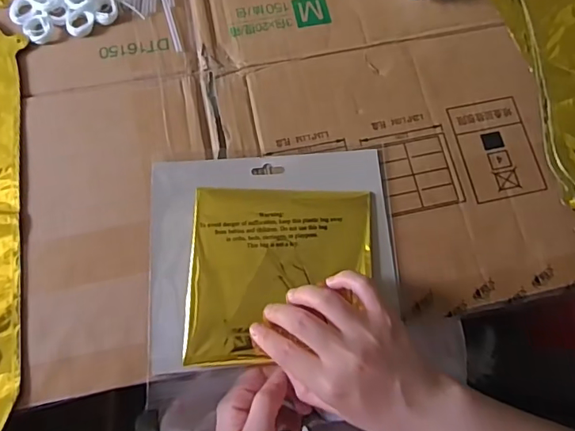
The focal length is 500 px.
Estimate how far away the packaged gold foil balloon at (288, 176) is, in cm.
40.2
